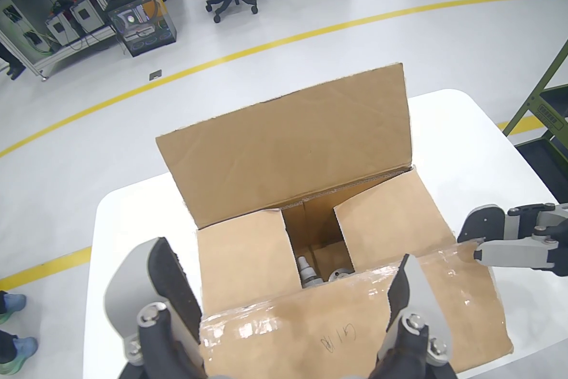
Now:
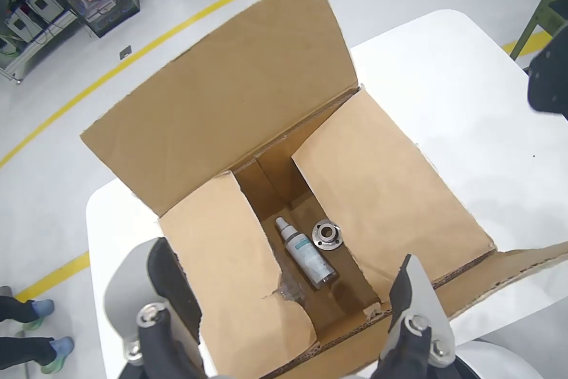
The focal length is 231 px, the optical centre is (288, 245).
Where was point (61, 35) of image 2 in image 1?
[96, 46]
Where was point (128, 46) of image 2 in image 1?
[159, 70]
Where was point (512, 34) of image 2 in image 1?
[506, 116]
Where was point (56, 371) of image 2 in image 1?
[13, 373]
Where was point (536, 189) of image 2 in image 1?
hidden
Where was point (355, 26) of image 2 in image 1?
hidden
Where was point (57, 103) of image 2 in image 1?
[79, 107]
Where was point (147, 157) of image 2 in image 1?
[192, 168]
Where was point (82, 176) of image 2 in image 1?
[88, 177]
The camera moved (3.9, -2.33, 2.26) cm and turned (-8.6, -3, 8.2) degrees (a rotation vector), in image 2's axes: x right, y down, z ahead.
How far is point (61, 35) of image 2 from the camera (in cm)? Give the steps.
Match in image 1: (96, 46)
Lens distortion: too large to triangulate
Depth by eye ≈ 210.7 cm
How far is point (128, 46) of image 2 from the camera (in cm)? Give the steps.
Match in image 1: (159, 70)
Lens distortion: too large to triangulate
Depth by eye ≈ 171.4 cm
